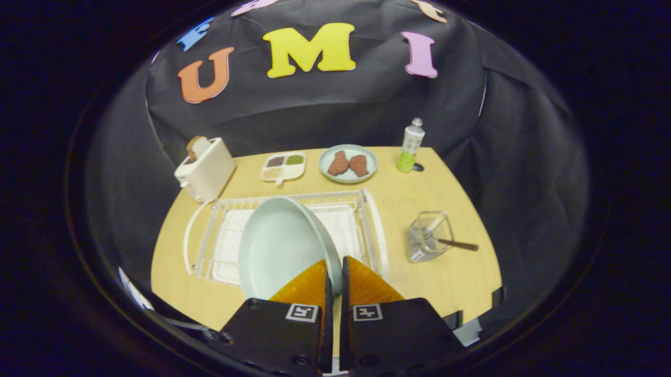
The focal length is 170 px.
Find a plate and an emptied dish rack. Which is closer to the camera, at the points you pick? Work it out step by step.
Plate: pixel (353, 150), depth ≈ 63.6 cm
Emptied dish rack: pixel (346, 208), depth ≈ 44.7 cm
Comparison: 44.7 < 63.6
Answer: emptied dish rack
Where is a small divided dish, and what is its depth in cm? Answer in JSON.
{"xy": [283, 168], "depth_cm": 59.6}
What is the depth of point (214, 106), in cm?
48.0
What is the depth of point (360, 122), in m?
0.67
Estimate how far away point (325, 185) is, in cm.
54.0
